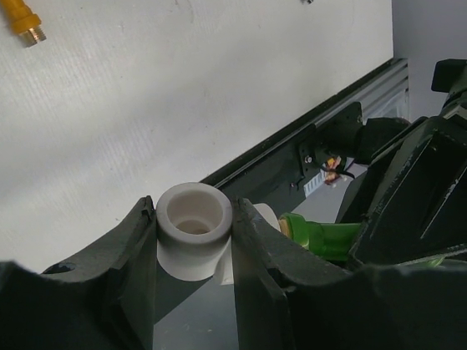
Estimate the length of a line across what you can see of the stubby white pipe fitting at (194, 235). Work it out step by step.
Physical span ≈ 4.1 cm
Opposite edges: (194, 183), (194, 281)
Span in pixels = 281 − 183 = 98 px
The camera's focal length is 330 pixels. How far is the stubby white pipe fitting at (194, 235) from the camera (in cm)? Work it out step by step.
Depth = focal length × physical span / span in pixels = 330 × 4.1 / 98 = 13.8 cm
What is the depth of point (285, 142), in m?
0.562
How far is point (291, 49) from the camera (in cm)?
52.5
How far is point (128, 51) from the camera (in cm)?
37.5
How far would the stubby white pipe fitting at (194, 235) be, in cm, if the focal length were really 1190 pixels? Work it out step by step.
Depth = focal length × physical span / span in pixels = 1190 × 4.1 / 98 = 49.8 cm
